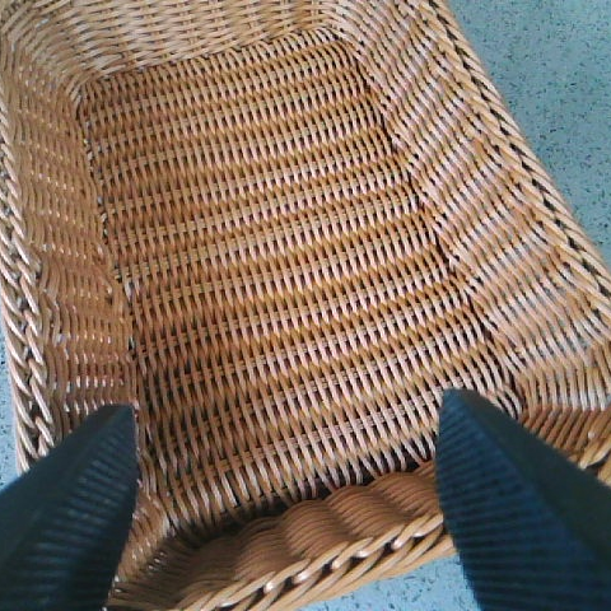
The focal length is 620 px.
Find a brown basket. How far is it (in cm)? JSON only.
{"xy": [283, 223], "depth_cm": 33.4}
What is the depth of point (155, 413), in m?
0.29
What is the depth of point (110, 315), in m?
0.30
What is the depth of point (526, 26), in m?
0.42
